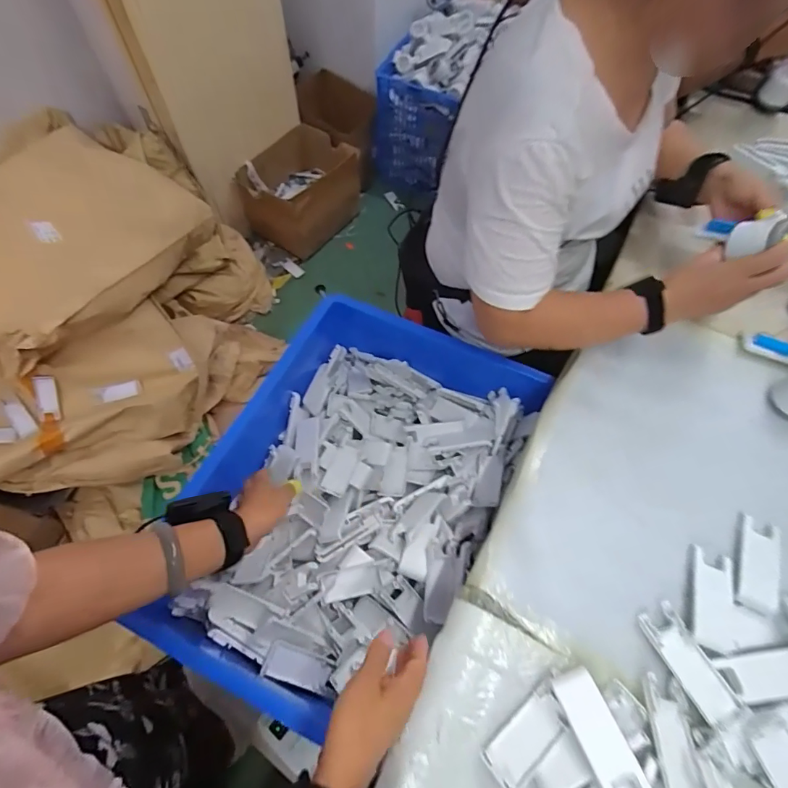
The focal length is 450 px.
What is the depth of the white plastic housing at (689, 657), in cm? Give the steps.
Endpoints: (645, 613), (724, 721)
True size ≈ 13.2 cm
Apparent size = √((724 - 645)² + (721 - 613)²) = 134 px
Depth = focal length · true size / apparent size = 450 · 13.2 / 134 = 44.3 cm
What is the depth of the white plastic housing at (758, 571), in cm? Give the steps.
Endpoints: (751, 517), (748, 608)
True size ≈ 10.0 cm
Apparent size = √((751 - 748)² + (608 - 517)²) = 91 px
Depth = focal length · true size / apparent size = 450 · 10.0 / 91 = 49.5 cm
